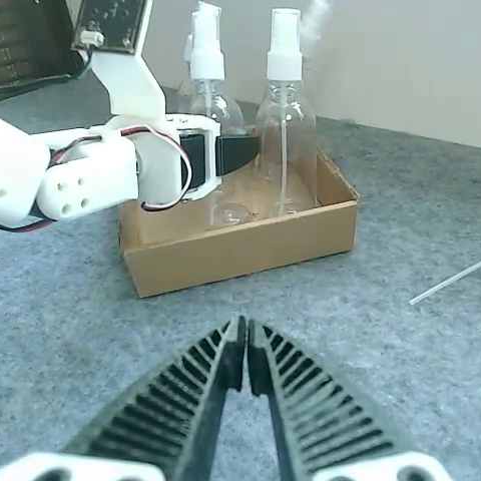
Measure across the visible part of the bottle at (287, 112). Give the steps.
Physical size ≈ 3.9 cm
Endpoints: (257, 112), (314, 113)
Apparent size = √((314 - 257)² + (113 - 112)²) = 57 px
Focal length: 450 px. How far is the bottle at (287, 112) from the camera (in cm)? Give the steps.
Depth = focal length × physical size / apparent size = 450 × 3.9 / 57 = 30.8 cm
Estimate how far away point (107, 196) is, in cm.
21.8
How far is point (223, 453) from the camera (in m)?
0.212
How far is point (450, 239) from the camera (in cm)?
32.8
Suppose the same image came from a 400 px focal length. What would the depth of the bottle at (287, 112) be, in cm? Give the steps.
Depth = focal length × physical size / apparent size = 400 × 3.9 / 57 = 27.4 cm
